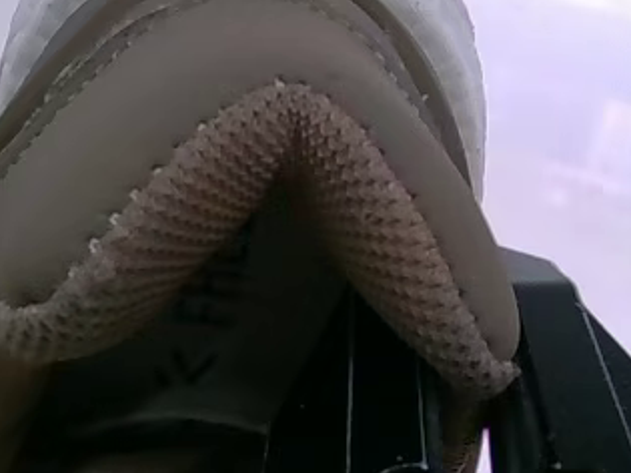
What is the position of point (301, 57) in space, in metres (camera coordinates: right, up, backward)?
(-0.001, 0.014, -0.063)

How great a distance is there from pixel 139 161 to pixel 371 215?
0.062 feet

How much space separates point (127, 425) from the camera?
0.09m

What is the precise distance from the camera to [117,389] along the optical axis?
3.42 inches

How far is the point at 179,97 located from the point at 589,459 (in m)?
0.04

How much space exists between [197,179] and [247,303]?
27 mm

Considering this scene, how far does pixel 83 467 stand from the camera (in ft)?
0.27

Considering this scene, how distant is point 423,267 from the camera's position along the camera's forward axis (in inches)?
2.54

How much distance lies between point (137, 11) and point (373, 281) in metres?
0.04

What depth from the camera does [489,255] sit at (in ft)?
0.22

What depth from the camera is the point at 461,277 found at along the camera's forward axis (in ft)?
0.22

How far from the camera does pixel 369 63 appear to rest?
0.213 feet

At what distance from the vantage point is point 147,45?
67 millimetres

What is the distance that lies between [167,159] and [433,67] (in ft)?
0.14

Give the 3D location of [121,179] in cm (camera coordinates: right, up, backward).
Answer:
(-1.5, 0.5, -6.2)

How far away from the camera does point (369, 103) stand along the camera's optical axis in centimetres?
6.2

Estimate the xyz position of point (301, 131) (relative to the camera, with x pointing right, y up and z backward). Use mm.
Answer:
(-1, 8, -62)
